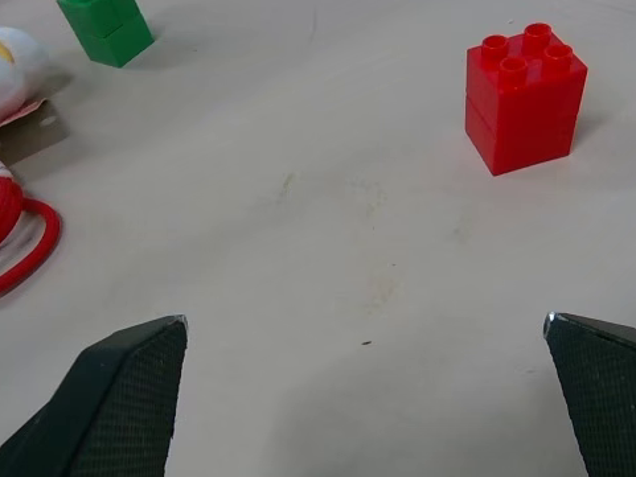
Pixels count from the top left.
Query: How far does the camera sit from the red cube (inches)? A rough figure will do. Answer in JSON.
Result: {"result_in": 7}
Query: Could a parallel gripper set to 3 in close around the red cube? Answer in JSON.
Result: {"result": true}
